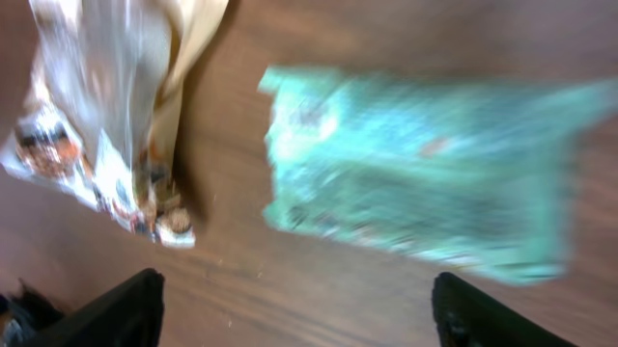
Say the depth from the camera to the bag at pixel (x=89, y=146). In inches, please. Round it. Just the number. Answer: 8
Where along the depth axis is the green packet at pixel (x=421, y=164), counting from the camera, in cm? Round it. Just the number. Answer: 14
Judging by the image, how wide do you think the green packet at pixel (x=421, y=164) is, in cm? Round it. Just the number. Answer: 9
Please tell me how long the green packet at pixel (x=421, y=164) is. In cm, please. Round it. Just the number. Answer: 14
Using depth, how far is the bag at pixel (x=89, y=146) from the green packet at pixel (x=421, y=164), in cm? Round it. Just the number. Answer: 20
